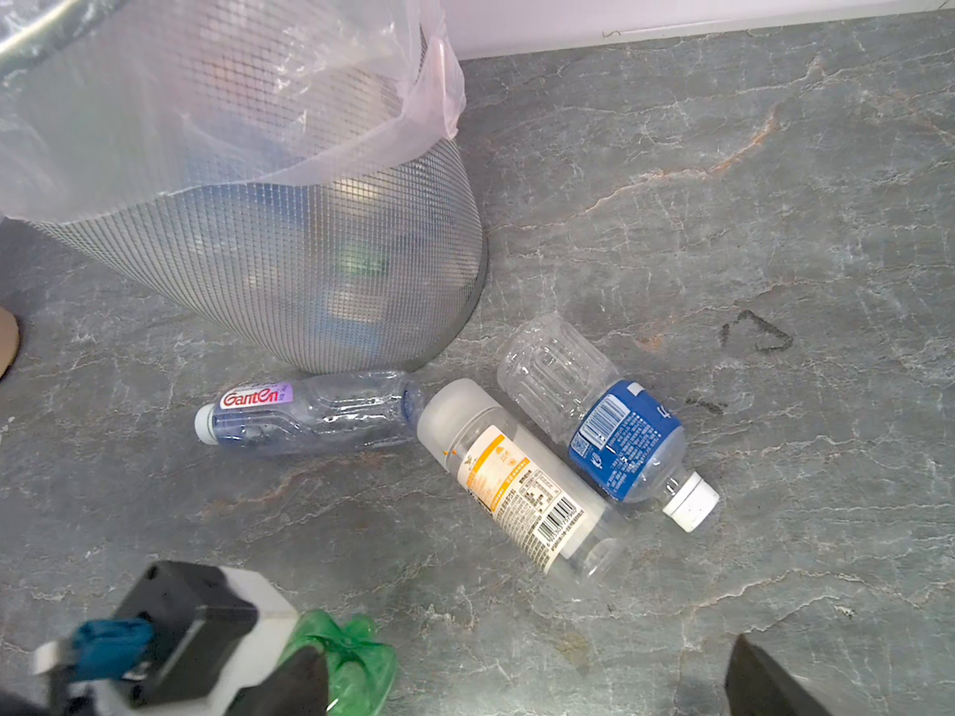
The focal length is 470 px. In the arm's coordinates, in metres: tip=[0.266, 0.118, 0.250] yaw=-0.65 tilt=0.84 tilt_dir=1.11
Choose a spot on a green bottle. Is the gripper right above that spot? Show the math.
Green bottle: pixel (358, 674)
Going straight down, the gripper lands at: (597, 614)
Error right in the image ≈ -0.114 m
Error up in the image ≈ -0.022 m
Image right, in the arm's axes = (cos(yaw), sin(yaw)) = (cos(-0.65), sin(-0.65)) = (0.796, -0.605)
Image up, in the arm's axes = (-sin(yaw), cos(yaw)) = (0.605, 0.796)
Move = error right · image right + error up · image up = -0.114 · (0.796, -0.605) + (-0.022) · (0.605, 0.796) = (-0.104, 0.051) m
Target = tip + move = (0.266, 0.118) + (-0.104, 0.051) = (0.162, 0.169) m
Distance to move = √((-0.104)² + 0.051²) = 0.116 m
Lined up (within 0.02 m)? 0.116 ≥ 0.02, so no
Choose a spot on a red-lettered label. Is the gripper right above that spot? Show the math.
Red-lettered label: pixel (256, 394)
Going straight down, the gripper lands at: (597, 614)
Error right in the image ≈ -0.248 m
Error up in the image ≈ 0.147 m
Image right, in the arm's axes = (cos(yaw), sin(yaw)) = (cos(-0.65), sin(-0.65)) = (0.796, -0.605)
Image up, in the arm's axes = (-sin(yaw), cos(yaw)) = (0.605, 0.796)
Move = error right · image right + error up · image up = -0.248 · (0.796, -0.605) + 0.147 · (0.605, 0.796) = (-0.108, 0.267) m
Target = tip + move = (0.266, 0.118) + (-0.108, 0.267) = (0.158, 0.385) m
Distance to move = √((-0.108)² + 0.267²) = 0.288 m
Lined up (within 0.02 m)? 0.288 ≥ 0.02, so no
